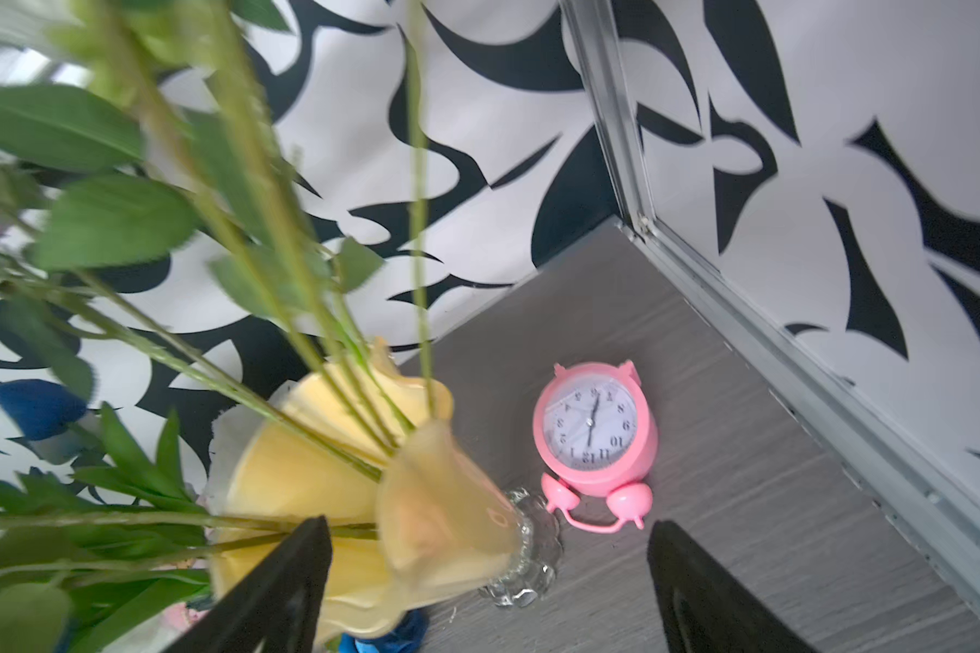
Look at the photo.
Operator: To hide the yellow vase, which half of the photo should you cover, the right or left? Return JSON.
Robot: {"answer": "left"}
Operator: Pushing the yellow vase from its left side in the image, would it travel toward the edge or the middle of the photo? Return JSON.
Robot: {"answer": "the middle"}
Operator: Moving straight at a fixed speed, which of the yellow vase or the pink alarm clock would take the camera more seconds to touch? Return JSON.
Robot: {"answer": "the pink alarm clock"}
